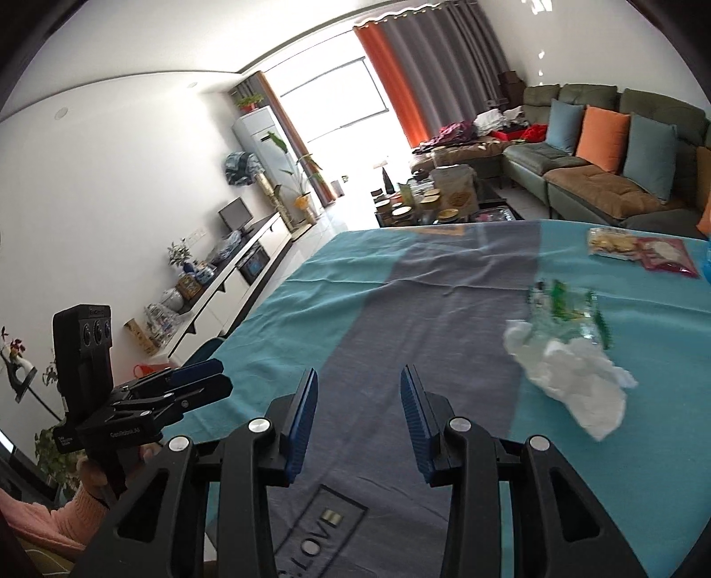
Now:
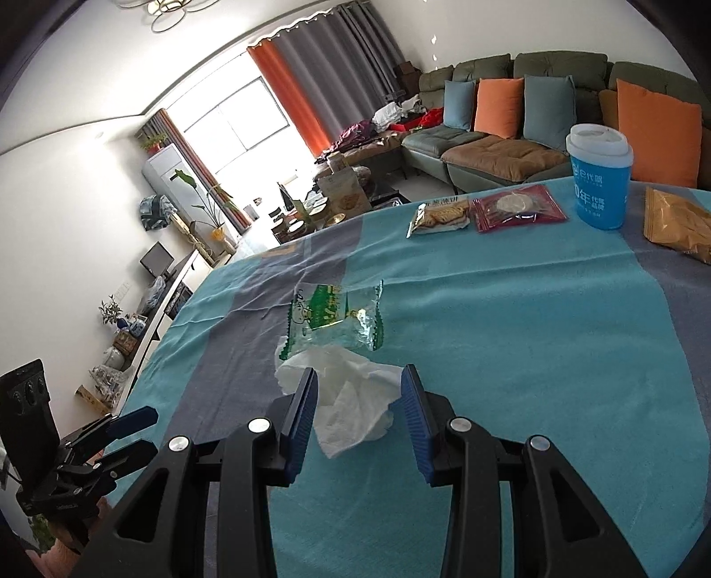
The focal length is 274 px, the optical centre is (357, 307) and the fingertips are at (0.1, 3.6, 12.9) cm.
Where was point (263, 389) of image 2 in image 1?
[469, 372]
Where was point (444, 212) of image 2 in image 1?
[620, 242]
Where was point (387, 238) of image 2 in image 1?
[569, 250]
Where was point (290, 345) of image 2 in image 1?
[536, 331]
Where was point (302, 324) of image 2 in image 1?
[549, 313]
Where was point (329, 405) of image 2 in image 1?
[584, 394]
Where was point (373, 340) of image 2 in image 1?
[599, 342]
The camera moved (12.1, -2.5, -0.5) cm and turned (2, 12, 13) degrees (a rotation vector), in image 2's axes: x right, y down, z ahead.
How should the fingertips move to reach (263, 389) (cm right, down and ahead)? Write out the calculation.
Match in image 1: (469, 372)
Lens distortion: too large to triangulate
Depth ≈ 19.2 cm
Right of the camera ≈ -7.2 cm
Down from the camera ≈ 6.2 cm
From the fingertips = (right, down, depth) - fingertips = (-7.2, 6.2, 19.2) - (0.1, 3.6, 12.9) = (-7.3, 2.6, 6.3) cm
Between the fingers? no
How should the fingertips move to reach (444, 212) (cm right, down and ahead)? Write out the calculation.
Match in image 1: (620, 242)
Lens distortion: too large to triangulate
Depth ≈ 22.7 cm
Right of the camera ≈ 7.8 cm
Down from the camera ≈ -8.5 cm
From the fingertips = (right, down, depth) - fingertips = (7.8, -8.5, 22.7) - (0.1, 3.6, 12.9) = (7.7, -12.1, 9.8) cm
Between the fingers? no
